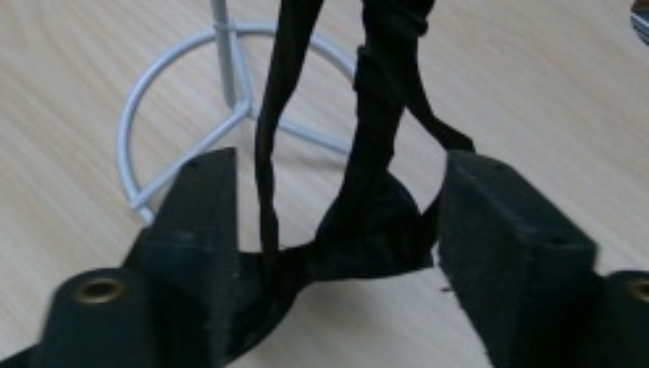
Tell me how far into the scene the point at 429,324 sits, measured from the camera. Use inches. About 10.5 in
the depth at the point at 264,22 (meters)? About 0.315 m
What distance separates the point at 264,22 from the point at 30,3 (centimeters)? About 13.6 cm
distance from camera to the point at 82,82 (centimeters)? About 29.7 cm
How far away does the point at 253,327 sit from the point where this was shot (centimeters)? About 24.7 cm
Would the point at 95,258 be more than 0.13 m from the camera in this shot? Yes
